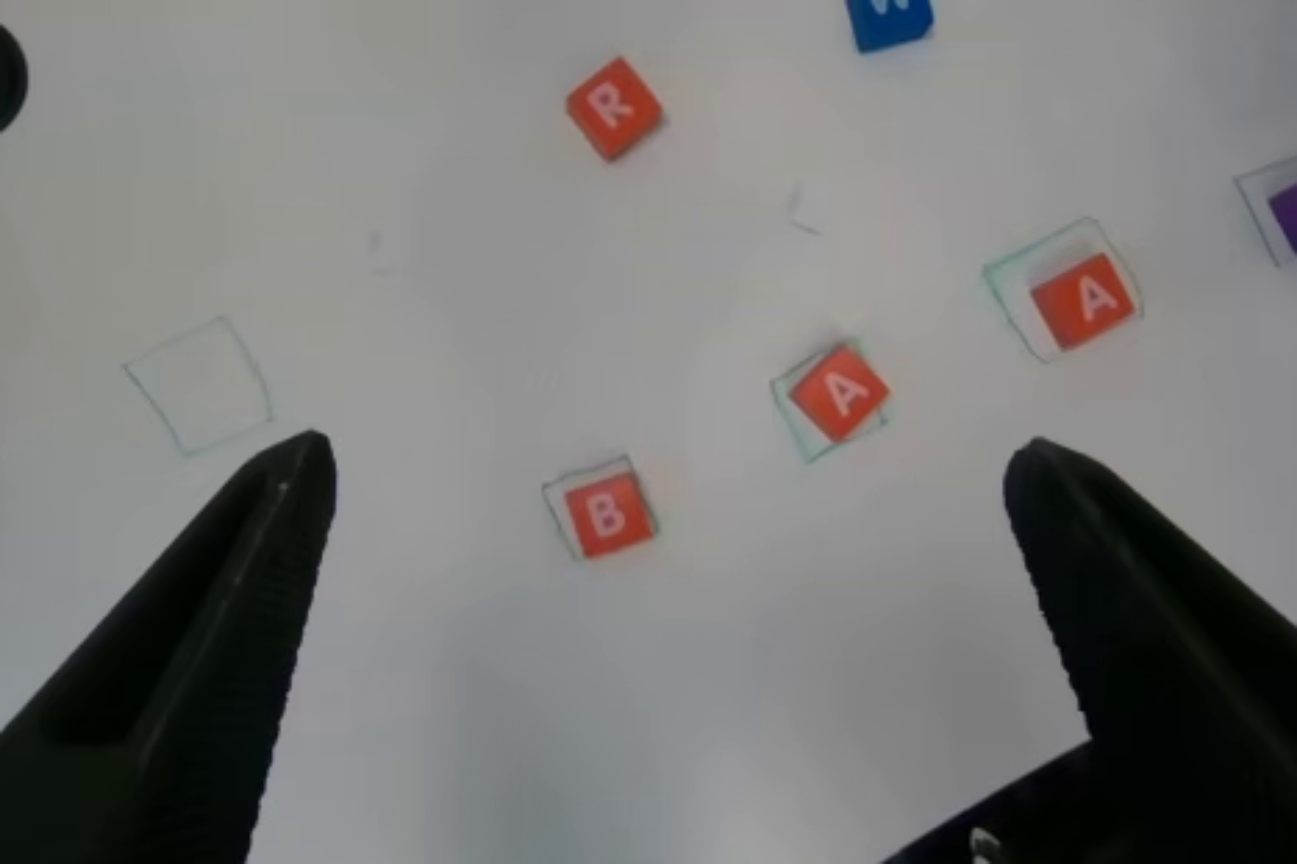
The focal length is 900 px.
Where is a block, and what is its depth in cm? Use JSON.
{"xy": [615, 109], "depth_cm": 38.0}
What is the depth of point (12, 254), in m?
0.393
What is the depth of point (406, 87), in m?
0.395
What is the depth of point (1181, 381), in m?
0.398
